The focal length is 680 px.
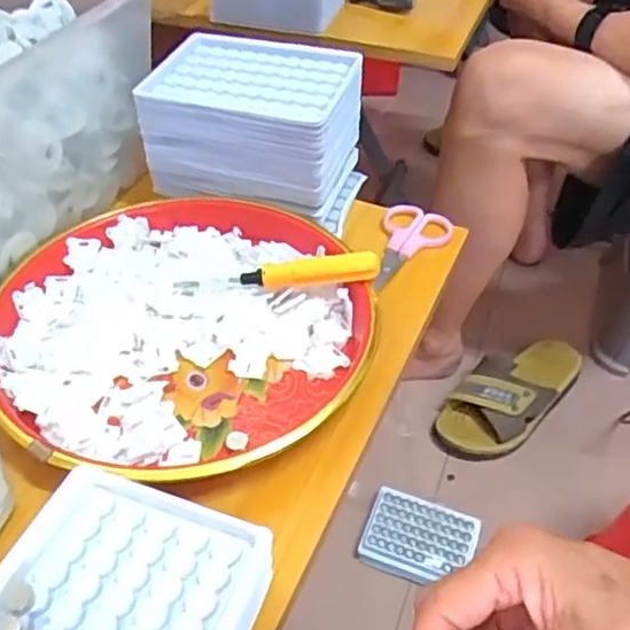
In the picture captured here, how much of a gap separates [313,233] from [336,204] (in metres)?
0.070

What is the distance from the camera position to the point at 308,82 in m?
0.454

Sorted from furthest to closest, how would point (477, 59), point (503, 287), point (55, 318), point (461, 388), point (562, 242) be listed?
point (503, 287)
point (461, 388)
point (562, 242)
point (477, 59)
point (55, 318)

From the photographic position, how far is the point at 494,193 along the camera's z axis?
768mm

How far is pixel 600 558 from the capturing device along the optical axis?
0.804 feet

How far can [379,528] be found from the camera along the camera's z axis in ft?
2.730

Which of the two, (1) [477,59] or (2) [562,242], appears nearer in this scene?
(1) [477,59]

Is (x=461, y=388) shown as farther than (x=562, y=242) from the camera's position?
Yes

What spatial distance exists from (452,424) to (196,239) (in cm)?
59.1

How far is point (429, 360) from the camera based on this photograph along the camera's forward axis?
39.55 inches

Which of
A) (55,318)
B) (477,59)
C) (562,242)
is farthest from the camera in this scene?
(562,242)

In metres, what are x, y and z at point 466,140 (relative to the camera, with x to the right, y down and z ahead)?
(0.164, -0.189, 0.745)

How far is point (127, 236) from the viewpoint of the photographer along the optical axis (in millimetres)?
456

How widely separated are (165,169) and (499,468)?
646mm

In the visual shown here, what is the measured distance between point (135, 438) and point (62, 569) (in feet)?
0.270

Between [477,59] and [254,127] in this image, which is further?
[477,59]

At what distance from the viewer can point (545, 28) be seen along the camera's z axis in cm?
80.5

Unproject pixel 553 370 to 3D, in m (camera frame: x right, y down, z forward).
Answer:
(0.356, 0.082, 1.025)

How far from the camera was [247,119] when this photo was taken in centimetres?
43.1

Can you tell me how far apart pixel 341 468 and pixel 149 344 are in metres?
0.133

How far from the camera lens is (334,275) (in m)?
0.406

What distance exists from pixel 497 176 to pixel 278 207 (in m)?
0.374

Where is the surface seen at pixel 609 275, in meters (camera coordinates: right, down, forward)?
(0.528, -0.070, 1.233)
